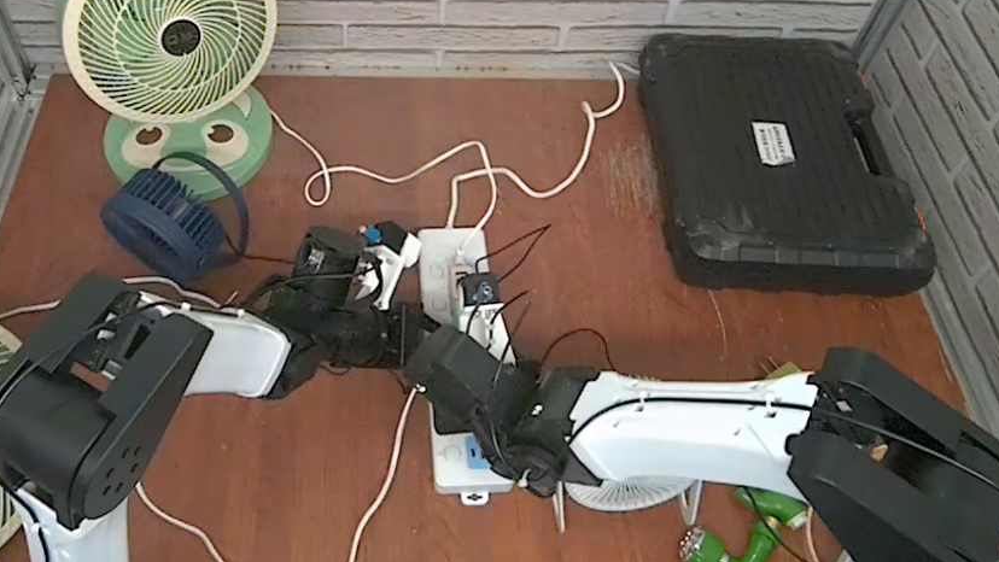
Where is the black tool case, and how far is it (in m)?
(776, 171), 1.037 m
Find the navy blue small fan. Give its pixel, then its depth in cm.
(163, 227), 92.3 cm
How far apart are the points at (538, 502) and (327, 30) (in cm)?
66.6
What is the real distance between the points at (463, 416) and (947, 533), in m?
0.334
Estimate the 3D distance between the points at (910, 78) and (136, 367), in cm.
106.4
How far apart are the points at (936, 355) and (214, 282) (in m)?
0.815
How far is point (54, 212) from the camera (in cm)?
108.3
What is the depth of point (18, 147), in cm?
116.1
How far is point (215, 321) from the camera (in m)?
0.633
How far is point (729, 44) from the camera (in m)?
1.176
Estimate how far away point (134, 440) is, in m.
0.504
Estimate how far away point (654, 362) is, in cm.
95.2
